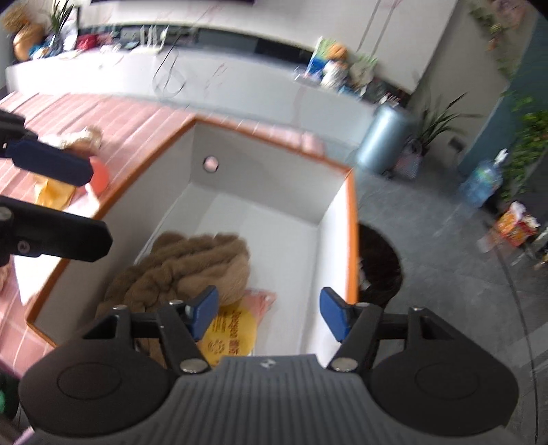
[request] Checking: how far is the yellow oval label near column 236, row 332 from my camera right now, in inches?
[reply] 8.5
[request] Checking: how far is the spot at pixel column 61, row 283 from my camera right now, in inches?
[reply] 5.2
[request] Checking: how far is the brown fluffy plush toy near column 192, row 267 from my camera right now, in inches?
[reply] 8.7
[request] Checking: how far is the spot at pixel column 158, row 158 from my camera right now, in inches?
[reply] 9.3
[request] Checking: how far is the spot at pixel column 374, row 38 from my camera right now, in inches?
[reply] 45.4
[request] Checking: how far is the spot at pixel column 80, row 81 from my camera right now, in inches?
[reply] 46.9
